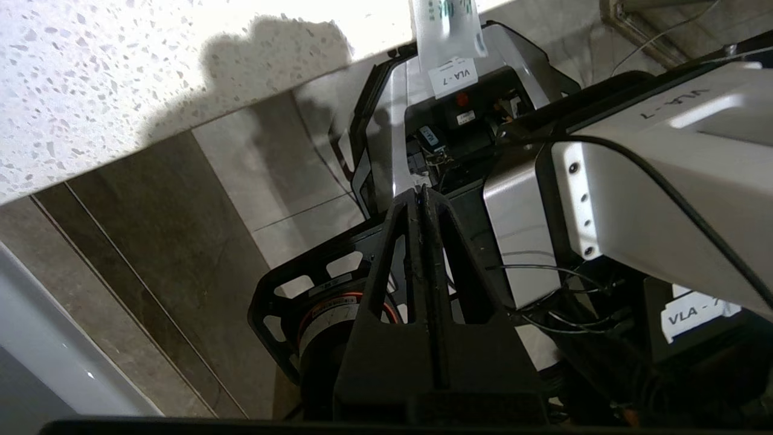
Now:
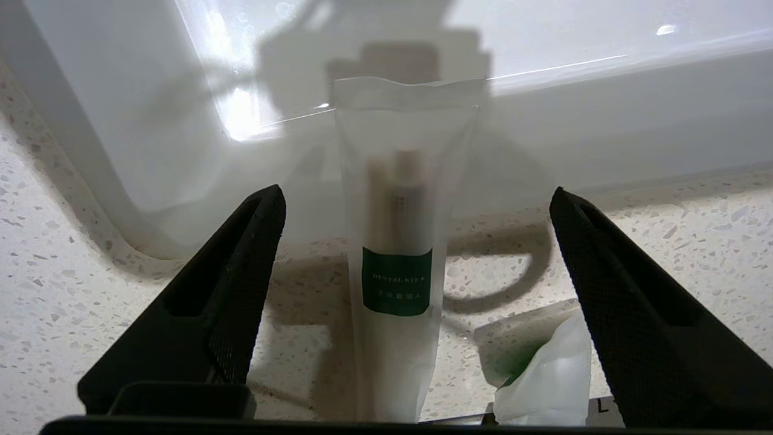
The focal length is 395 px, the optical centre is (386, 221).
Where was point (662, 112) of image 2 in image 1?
out of view
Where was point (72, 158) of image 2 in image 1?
out of view
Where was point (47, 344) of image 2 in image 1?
out of view
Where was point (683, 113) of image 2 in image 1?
out of view
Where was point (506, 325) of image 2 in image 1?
out of view
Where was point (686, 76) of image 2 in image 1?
out of view
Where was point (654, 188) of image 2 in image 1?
out of view
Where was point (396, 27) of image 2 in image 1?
out of view
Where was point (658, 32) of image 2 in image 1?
out of view
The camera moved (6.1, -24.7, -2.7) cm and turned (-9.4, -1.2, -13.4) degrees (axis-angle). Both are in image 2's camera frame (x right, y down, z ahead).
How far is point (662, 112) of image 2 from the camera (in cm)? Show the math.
Match in image 1: out of view, so can't triangulate
Depth ~ 20.2 cm
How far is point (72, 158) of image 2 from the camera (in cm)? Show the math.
Match in image 1: out of view, so can't triangulate
Depth ~ 13.7 cm
